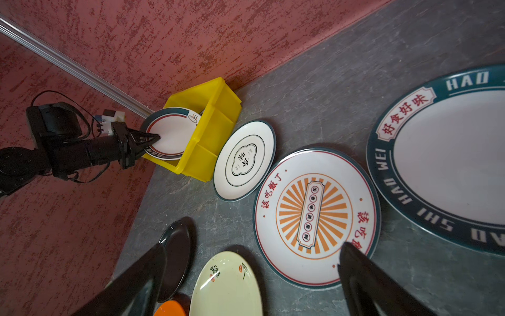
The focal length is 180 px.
Side of the orange sunburst plate near (314, 216) the gripper is on (as seen in the image): left
Which way the orange sunburst plate near (314, 216) moves to reach the lettered teal-rimmed plate near (450, 164), left or right in the image: right.
In image terms, the vertical direction the lettered teal-rimmed plate near (450, 164) must move to reach the orange sunburst plate near (314, 216) is down.
